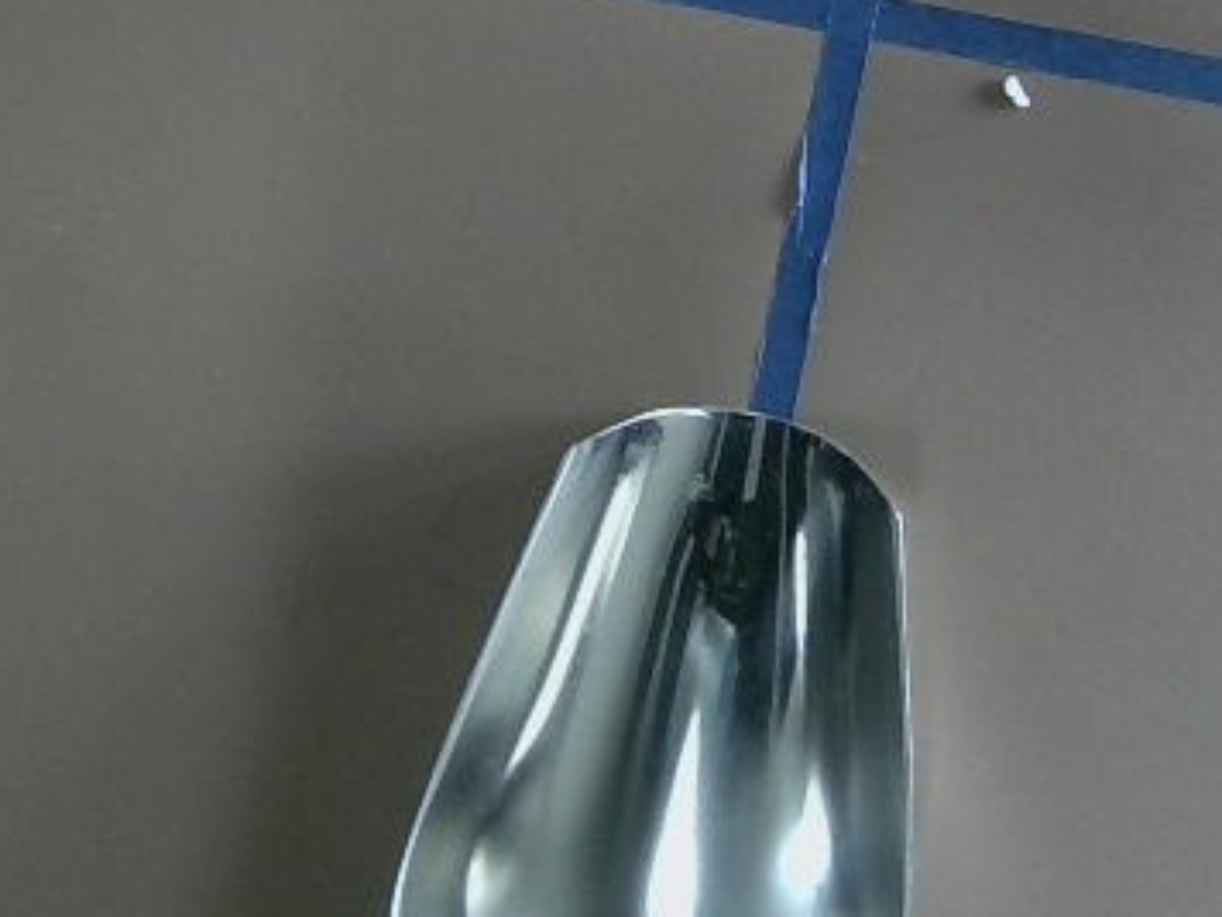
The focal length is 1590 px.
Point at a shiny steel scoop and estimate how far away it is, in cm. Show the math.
Location: (650, 887)
Edges: (441, 759), (907, 759)
Size in the image = 907 − 441 = 466 px
Actual size ≈ 9.2 cm
Distance from the camera = focal length × actual size ÷ size in the image = 1590 × 9.2 ÷ 466 = 31.4 cm
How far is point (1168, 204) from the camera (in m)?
0.341
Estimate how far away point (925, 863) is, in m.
0.337
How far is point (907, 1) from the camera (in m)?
0.346
